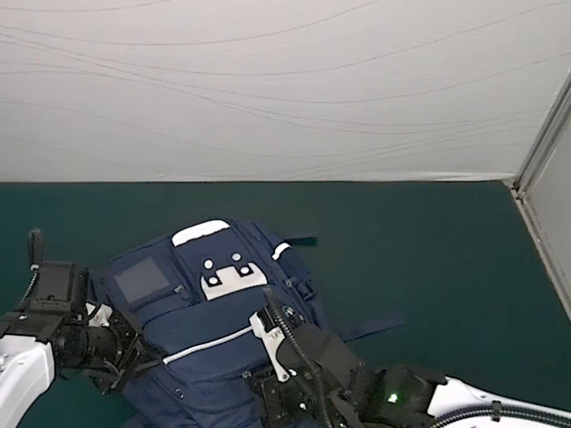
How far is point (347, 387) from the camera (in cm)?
59.1
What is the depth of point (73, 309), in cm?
70.5
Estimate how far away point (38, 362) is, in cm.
58.4
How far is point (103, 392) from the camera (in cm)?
76.1
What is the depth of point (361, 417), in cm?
59.5
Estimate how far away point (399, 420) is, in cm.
56.1
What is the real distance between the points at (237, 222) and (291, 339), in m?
0.546
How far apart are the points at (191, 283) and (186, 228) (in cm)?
12.7
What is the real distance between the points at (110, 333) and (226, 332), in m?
0.175
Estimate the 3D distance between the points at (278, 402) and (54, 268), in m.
0.317
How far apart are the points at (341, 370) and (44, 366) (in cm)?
30.6
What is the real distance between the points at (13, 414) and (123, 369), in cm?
23.3
